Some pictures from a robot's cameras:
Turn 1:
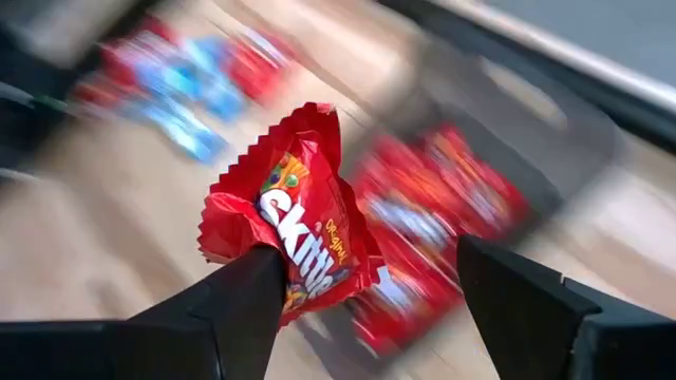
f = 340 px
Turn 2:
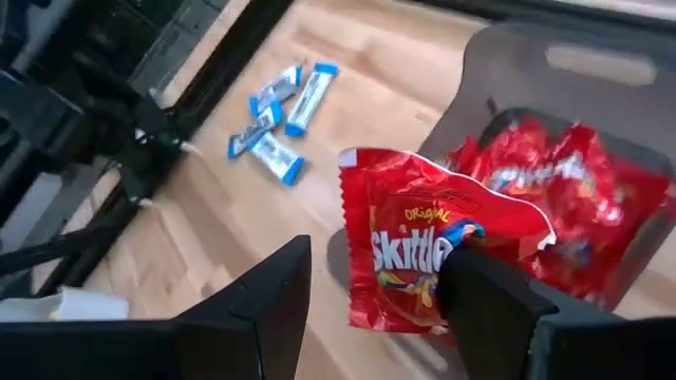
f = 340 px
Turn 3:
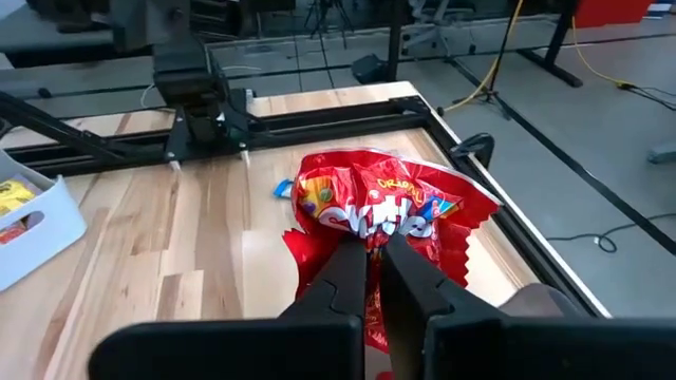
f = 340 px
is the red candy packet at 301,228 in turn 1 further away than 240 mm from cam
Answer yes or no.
No
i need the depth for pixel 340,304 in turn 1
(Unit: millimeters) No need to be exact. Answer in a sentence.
The estimated depth of pixel 340,304 in turn 1 from the camera is 265 mm.
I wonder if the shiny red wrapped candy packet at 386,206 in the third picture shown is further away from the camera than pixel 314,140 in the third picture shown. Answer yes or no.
No
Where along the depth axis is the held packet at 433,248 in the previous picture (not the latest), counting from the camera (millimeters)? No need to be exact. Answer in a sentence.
The distance between the lens and the held packet at 433,248 in the previous picture (not the latest) is 105 mm.
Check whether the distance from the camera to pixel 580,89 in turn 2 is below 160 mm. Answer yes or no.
No
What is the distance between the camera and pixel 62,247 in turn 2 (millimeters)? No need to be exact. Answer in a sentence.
Relative to the camera, pixel 62,247 in turn 2 sits at a depth of 497 mm.
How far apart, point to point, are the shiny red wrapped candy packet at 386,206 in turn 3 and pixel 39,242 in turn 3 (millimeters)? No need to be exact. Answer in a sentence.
The direct distance between the shiny red wrapped candy packet at 386,206 in turn 3 and pixel 39,242 in turn 3 works out to 451 mm.
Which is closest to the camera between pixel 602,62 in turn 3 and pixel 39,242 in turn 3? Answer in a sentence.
Looking at pixel 602,62 in turn 3 and pixel 39,242 in turn 3, the camera sits closer to pixel 39,242 in turn 3.
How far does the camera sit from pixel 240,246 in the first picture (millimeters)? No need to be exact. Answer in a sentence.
Pixel 240,246 in the first picture appears at a camera distance of 101 mm.
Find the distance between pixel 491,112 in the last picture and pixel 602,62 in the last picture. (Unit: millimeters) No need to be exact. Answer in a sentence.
The distance separating pixel 491,112 in the last picture and pixel 602,62 in the last picture is roughly 1455 mm.
